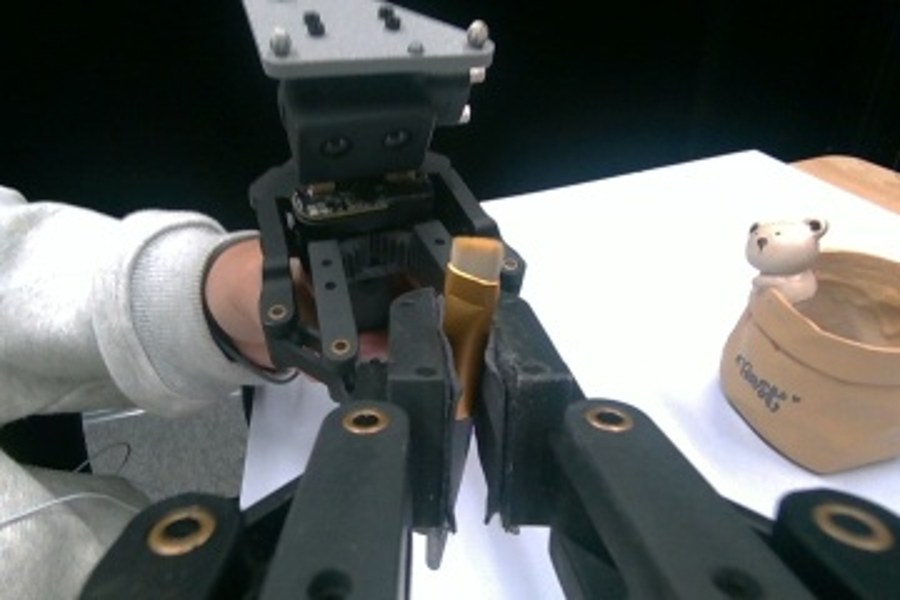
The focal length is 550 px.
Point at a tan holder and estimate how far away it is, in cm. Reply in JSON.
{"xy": [831, 356], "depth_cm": 21.8}
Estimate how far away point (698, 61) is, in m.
1.08
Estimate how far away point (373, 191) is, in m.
0.19
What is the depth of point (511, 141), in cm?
108.9
